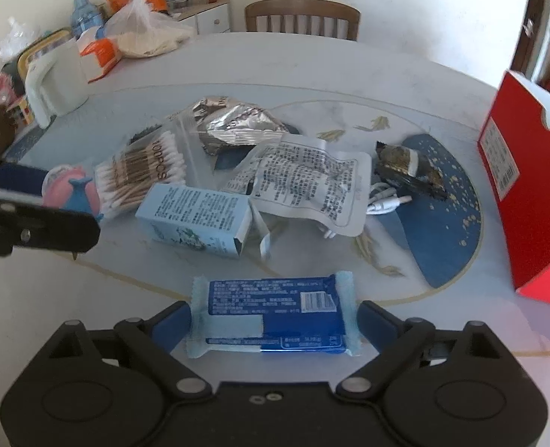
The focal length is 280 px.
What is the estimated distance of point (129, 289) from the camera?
154 millimetres

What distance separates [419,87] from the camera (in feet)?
1.084

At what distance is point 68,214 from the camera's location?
0.096 m

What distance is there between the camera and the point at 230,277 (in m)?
0.159

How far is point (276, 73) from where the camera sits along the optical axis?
1.104ft

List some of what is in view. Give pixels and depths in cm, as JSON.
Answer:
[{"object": "light blue carton", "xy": [195, 216], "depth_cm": 15.1}, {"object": "white printed pouch", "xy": [307, 186], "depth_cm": 16.4}]

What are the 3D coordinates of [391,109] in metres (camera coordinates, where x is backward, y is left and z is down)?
(-0.280, -0.130, -0.130)

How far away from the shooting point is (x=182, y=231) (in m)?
0.152

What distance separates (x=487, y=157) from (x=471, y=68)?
1.114m

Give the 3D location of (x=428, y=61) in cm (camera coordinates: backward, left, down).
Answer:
(-42.1, -29.4, -32.0)

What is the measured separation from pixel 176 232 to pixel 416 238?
153 mm

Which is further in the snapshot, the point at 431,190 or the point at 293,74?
the point at 293,74

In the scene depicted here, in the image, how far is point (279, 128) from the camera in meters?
0.221

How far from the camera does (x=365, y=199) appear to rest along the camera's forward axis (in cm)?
16.2

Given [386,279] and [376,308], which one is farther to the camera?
[386,279]

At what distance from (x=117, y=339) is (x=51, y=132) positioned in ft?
1.301

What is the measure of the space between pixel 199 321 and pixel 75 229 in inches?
2.78

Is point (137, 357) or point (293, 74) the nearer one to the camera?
point (137, 357)
